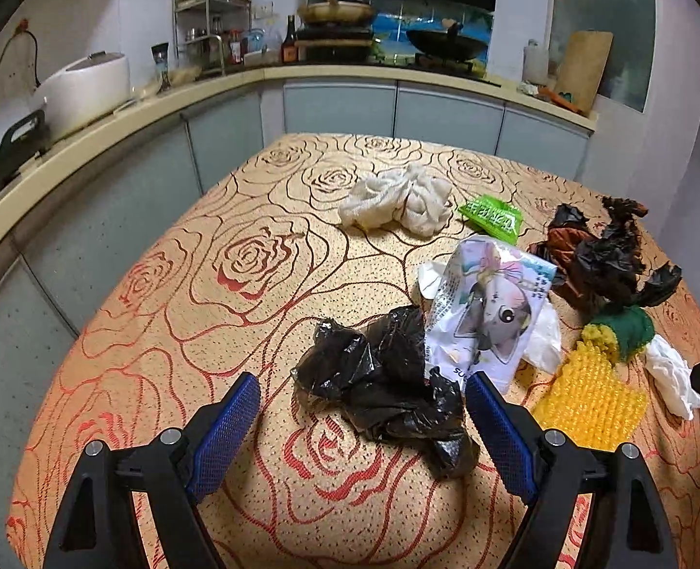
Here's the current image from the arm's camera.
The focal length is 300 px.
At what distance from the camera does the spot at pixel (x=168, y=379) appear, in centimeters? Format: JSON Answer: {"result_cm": 14.2}
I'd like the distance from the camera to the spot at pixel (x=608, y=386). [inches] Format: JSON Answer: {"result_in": 4.6}
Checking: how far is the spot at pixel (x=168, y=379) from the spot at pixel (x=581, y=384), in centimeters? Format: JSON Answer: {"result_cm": 23.1}
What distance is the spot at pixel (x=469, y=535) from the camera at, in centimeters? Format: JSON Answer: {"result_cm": 8.7}
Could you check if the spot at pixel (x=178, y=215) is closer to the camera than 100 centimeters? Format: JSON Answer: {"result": true}
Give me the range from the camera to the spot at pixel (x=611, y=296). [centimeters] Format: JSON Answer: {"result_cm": 14.7}
